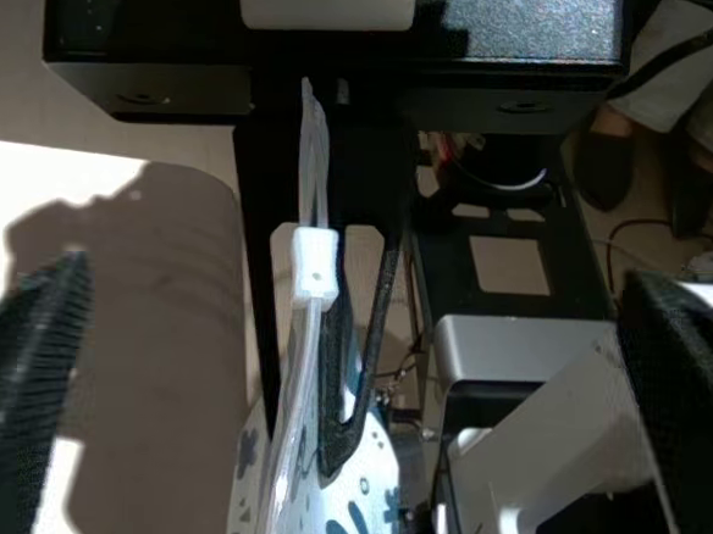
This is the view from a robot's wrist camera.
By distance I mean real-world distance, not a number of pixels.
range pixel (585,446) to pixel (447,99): 26.0cm
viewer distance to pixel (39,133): 136.3cm
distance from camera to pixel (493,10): 14.7cm
